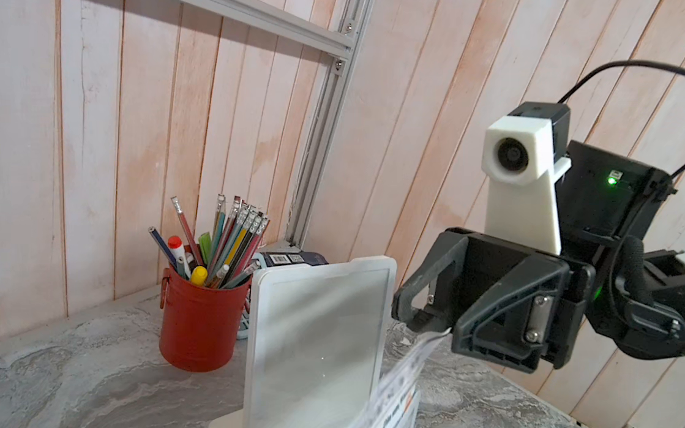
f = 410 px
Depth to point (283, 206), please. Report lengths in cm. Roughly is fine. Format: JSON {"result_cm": 87}
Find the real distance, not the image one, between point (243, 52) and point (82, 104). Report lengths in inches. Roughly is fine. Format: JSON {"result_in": 10}
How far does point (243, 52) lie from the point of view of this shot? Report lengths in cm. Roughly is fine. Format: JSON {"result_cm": 64}
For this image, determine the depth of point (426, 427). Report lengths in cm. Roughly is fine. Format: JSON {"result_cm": 52}
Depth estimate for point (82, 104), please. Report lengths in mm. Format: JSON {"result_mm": 469}
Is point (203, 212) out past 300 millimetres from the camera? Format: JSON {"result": true}
